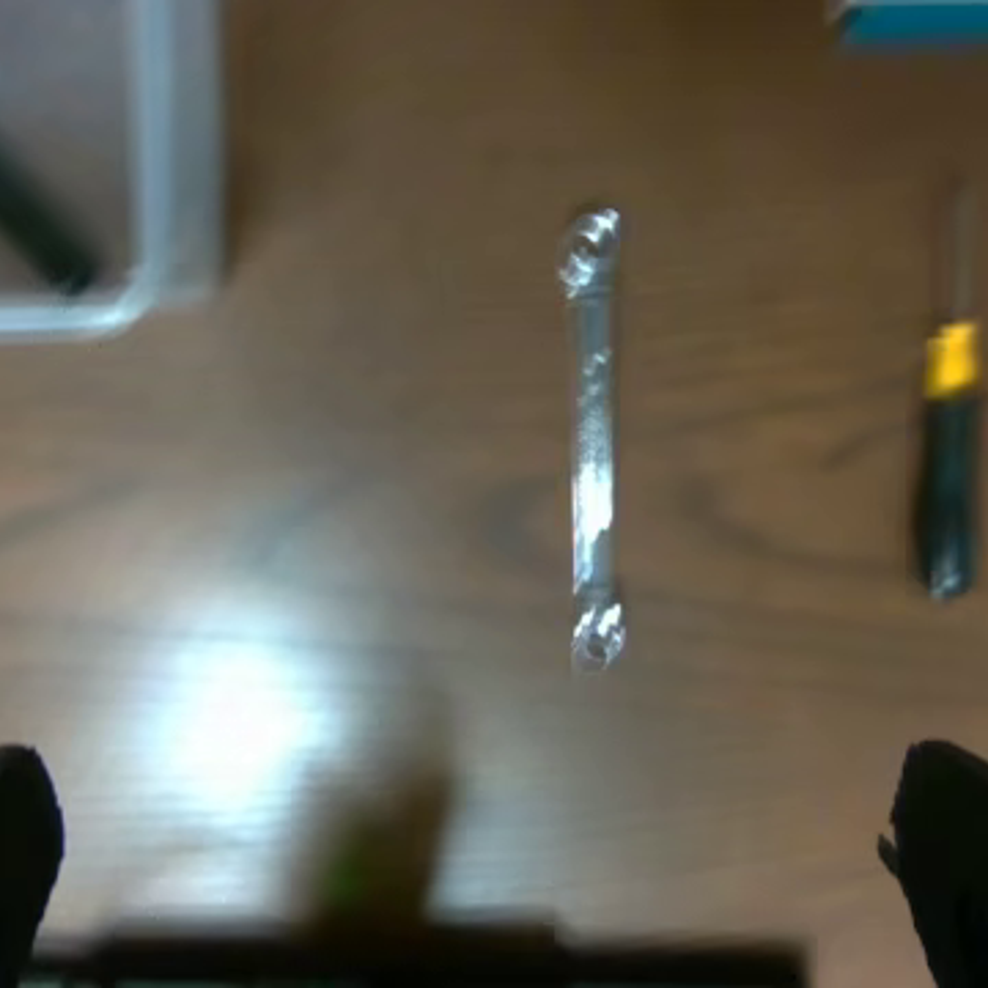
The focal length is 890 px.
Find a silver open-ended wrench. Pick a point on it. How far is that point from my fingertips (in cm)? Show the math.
Where the fingertips would meet: pixel (456, 817), depth: about 9.5 cm
Silver open-ended wrench: pixel (591, 242), depth: about 32.5 cm
Forward = object depth - fingertip depth = 32.5 - 9.5 = 23.0 cm
Right of the fingertips: about 4.9 cm
Down from the fingertips: about -12.5 cm
Total distance = sqrt(forward^2 + right^2 + down^2) = sqrt(23.0^2 + 4.9^2 + (-12.5)^2) = 26.6 cm
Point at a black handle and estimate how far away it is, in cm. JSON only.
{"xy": [1, 190], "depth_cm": 32.4}
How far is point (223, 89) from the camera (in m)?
0.320
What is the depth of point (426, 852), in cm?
36.7
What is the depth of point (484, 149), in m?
0.321
